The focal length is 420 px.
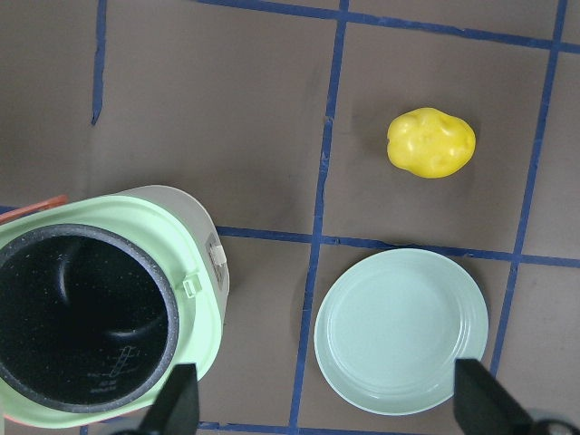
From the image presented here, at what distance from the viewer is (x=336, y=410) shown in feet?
1.678

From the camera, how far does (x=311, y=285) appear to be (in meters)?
0.484

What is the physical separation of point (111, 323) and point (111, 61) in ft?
0.867

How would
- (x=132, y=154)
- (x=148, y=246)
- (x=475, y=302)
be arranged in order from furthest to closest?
(x=475, y=302) → (x=132, y=154) → (x=148, y=246)

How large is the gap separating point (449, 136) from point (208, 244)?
25.5 centimetres

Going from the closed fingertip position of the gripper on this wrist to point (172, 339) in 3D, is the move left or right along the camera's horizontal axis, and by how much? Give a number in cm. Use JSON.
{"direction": "left", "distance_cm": 9.3}

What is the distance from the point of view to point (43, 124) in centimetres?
43.6

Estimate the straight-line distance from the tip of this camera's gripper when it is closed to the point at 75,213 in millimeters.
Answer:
207

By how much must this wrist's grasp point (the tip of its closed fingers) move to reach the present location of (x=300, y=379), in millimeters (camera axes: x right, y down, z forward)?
(-5, 137, 342)

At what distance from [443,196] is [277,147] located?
7.70 inches

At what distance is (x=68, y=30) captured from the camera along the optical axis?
1.391ft

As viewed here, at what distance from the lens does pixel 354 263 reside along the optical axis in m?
0.482

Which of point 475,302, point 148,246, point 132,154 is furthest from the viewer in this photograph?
point 475,302

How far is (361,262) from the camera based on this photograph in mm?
463

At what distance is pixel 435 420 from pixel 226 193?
381 mm

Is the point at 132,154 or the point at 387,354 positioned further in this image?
the point at 387,354

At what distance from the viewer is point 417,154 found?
0.422m

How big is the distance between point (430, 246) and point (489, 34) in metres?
0.238

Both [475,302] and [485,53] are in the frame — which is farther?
[475,302]

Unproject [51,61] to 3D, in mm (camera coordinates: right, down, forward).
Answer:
(-250, -157, 427)

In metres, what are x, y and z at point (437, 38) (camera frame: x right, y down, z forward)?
(0.151, -0.188, 0.447)

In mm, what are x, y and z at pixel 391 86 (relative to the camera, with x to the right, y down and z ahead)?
(103, -138, 452)

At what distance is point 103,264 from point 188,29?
251 millimetres

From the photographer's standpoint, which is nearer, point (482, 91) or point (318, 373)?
point (482, 91)

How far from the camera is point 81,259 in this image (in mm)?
393

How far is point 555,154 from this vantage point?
0.475m

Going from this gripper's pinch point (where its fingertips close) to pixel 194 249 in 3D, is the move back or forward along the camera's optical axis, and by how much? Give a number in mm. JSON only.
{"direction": "forward", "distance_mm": 142}
